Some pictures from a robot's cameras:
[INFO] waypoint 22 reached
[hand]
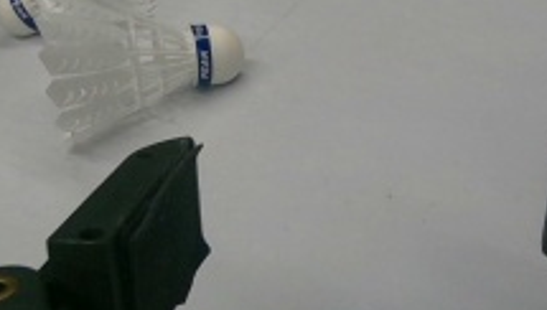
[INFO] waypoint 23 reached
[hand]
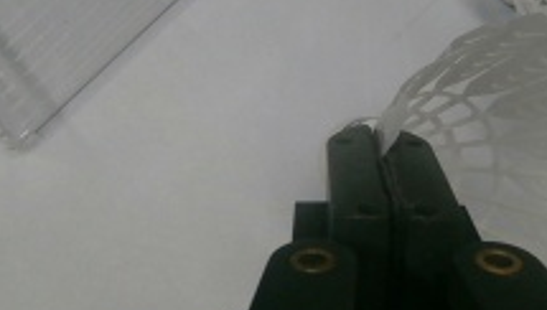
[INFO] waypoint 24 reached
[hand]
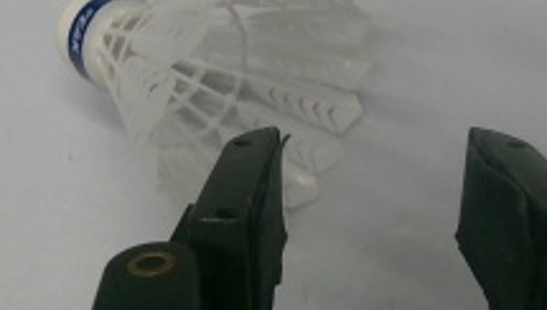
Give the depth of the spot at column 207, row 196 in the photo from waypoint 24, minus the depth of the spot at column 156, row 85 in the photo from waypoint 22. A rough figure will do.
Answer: -146 millimeters
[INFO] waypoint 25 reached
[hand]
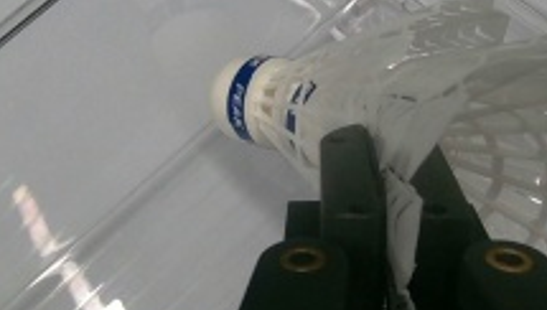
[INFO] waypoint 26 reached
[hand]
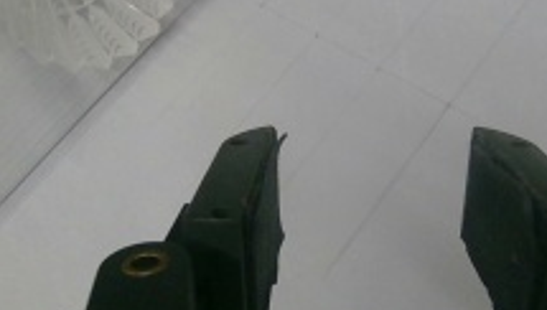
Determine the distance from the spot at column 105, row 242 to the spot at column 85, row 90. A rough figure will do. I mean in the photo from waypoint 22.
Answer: 152 millimeters
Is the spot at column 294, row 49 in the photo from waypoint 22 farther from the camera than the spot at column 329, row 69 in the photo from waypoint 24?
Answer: yes
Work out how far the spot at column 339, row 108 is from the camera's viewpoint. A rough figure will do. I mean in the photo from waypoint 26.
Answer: 203 millimeters
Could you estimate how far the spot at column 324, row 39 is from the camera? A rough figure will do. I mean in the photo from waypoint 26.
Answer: 218 millimeters
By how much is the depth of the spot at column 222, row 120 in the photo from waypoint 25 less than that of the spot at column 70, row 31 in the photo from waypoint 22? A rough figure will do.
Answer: 27 millimeters
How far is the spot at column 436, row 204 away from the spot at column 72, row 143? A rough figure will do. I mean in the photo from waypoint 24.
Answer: 104 millimeters
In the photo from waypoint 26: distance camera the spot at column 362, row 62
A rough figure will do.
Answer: 209 millimeters
